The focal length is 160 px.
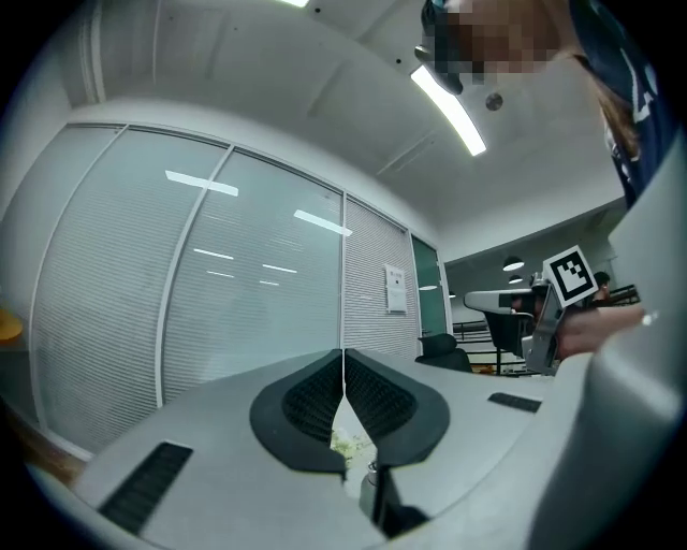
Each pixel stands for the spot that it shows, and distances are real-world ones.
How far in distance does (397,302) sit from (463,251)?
171.7cm

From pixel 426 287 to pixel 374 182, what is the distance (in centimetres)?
160.2

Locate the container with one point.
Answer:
(369, 485)

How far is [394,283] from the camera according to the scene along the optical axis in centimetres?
161.0

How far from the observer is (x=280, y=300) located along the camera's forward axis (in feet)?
3.160

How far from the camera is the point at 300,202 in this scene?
1.233 meters

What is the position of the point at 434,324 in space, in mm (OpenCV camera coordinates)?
(1240, 719, 1961)

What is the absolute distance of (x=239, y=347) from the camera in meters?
0.757

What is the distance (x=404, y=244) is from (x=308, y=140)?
5.520 ft

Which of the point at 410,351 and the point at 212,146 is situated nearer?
the point at 212,146

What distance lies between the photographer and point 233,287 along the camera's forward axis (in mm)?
823

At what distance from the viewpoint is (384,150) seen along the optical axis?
2.031 meters

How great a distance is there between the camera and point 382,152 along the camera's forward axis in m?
2.053

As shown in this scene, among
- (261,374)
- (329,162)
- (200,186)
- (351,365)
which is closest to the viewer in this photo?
(261,374)

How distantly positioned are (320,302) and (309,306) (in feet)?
0.284

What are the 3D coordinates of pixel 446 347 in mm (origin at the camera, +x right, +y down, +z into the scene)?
(769, 563, 1019)

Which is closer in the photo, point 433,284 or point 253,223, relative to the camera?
point 253,223

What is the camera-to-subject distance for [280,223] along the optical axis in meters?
1.093
